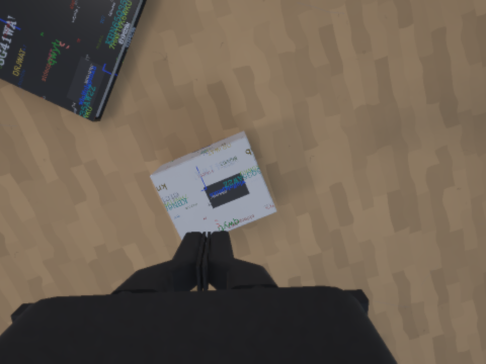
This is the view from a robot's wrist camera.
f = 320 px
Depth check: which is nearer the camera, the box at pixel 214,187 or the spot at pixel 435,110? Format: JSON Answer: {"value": "box at pixel 214,187"}
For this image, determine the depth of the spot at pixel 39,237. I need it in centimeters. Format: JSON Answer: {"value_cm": 24.7}
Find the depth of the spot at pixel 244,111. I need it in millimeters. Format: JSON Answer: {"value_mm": 229}
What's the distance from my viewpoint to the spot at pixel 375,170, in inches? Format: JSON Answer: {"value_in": 9.6}
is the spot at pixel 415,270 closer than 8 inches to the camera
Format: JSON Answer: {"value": false}
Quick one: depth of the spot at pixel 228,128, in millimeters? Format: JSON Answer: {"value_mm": 232}
